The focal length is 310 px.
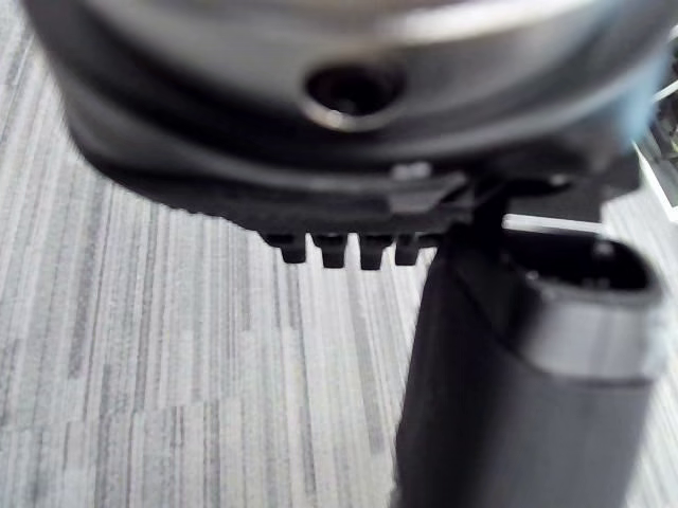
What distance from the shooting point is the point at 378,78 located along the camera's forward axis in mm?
40

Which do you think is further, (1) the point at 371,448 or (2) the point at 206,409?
(1) the point at 371,448

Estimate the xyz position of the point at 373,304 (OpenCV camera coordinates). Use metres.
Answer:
(0.041, 0.060, 0.653)

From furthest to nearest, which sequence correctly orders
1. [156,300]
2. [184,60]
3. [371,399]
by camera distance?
[371,399], [156,300], [184,60]

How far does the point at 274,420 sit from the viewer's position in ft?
1.630

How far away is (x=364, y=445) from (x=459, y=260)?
1.904 feet

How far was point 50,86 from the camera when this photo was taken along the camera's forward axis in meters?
0.499

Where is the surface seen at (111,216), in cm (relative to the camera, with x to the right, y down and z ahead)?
(-36.3, -9.0, 47.1)

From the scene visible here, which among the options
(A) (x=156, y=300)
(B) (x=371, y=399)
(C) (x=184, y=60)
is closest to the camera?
(C) (x=184, y=60)

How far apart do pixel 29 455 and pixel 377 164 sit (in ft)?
1.729

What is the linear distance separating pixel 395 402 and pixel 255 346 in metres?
0.288

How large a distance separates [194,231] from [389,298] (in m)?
0.398

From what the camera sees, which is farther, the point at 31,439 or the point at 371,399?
the point at 371,399

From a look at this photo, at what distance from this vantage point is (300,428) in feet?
1.675

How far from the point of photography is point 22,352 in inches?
14.65

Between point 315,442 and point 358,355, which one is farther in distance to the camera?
point 358,355

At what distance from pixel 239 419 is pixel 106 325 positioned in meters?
0.227

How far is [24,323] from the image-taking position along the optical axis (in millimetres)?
382

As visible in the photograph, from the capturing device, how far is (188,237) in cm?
52.1

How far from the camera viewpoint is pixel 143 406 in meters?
0.421

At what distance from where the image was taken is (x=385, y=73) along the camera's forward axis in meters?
0.040

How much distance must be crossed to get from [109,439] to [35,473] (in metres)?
0.074

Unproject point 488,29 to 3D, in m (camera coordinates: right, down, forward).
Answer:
(0.016, -0.030, 0.037)
